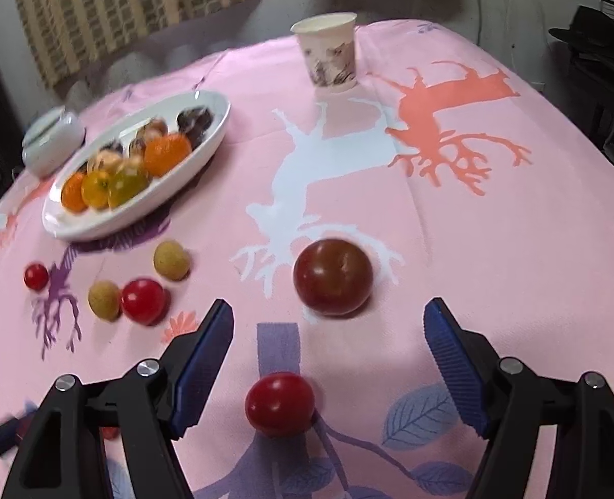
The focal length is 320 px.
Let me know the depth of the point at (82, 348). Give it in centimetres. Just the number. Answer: 18.4
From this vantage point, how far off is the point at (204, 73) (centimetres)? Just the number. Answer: 46.9
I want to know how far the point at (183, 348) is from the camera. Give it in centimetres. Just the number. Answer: 9.0
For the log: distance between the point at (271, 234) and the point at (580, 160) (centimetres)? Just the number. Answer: 24.8
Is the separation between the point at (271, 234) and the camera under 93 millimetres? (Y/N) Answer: N.
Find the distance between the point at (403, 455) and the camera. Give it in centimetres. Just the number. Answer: 11.4
